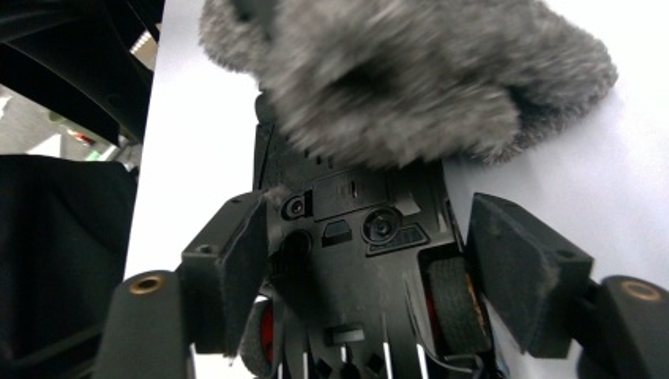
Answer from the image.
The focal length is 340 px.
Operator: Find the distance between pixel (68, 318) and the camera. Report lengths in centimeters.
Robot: 23.7 centimeters.
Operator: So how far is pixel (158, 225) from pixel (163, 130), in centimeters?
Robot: 6.3 centimeters.
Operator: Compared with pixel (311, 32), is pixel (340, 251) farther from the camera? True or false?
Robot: True.
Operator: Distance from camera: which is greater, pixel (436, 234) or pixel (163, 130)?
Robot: Pixel (163, 130).
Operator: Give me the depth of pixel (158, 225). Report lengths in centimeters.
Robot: 17.2 centimeters.
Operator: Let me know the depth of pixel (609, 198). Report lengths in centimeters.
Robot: 11.1 centimeters.
